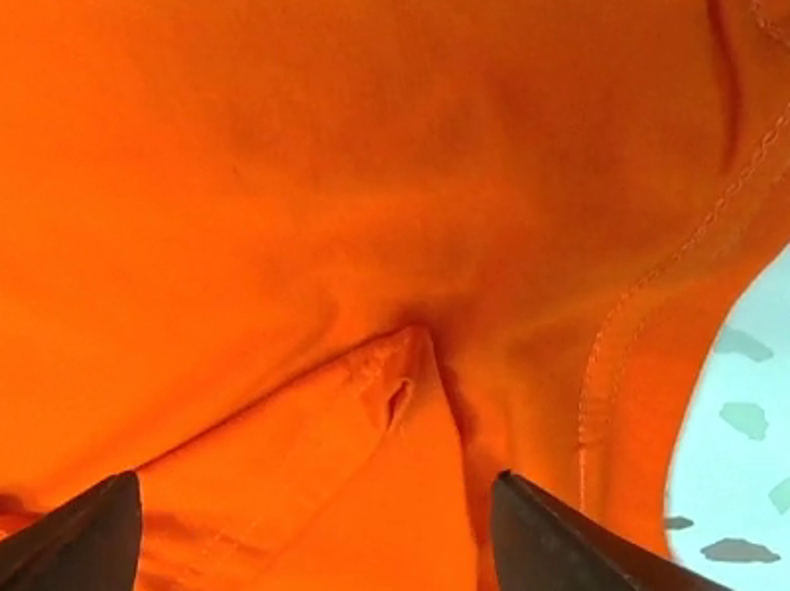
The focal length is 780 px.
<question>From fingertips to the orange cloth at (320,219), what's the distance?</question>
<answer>2.7 inches</answer>
